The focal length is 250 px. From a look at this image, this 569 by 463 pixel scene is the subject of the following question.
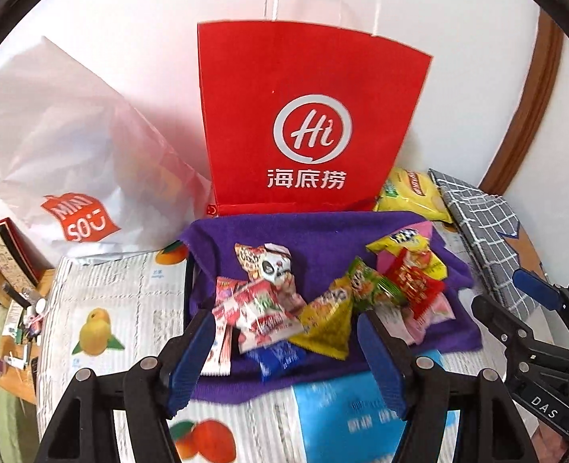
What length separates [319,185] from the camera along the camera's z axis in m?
0.300

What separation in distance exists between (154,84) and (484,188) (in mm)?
778

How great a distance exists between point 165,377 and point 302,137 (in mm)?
243

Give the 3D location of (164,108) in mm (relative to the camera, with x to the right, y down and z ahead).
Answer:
(-172, -180, 293)

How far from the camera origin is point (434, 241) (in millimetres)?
299

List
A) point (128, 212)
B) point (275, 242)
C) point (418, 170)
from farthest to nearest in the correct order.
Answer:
1. point (418, 170)
2. point (275, 242)
3. point (128, 212)

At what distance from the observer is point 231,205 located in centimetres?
30.9

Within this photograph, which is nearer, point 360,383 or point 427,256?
point 360,383

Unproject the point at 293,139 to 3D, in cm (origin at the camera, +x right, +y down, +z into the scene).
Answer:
(0.9, -9.8, 24.9)

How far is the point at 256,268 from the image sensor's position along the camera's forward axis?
0.785 ft

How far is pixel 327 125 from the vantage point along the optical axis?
0.787ft

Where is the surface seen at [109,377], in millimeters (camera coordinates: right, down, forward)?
(-64, 51, 60)

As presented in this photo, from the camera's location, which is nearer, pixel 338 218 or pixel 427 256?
pixel 427 256

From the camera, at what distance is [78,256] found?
257 mm

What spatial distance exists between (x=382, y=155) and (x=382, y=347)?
0.821 ft

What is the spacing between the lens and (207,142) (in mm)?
236

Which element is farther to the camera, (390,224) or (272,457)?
(390,224)

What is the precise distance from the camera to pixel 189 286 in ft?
0.807

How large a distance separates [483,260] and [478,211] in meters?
0.176

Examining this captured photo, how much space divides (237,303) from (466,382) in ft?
0.644

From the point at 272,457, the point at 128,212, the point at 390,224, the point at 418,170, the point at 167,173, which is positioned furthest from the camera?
the point at 418,170

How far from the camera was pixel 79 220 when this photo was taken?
0.213 meters

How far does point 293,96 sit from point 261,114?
0.036 metres
